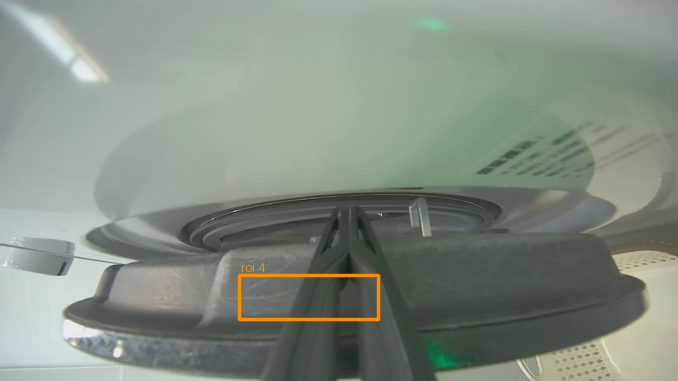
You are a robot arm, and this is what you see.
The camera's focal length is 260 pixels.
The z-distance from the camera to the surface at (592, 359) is 371 millimeters.
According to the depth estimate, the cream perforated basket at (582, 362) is 371 millimeters from the camera.
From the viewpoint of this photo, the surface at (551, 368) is 371 millimeters away.
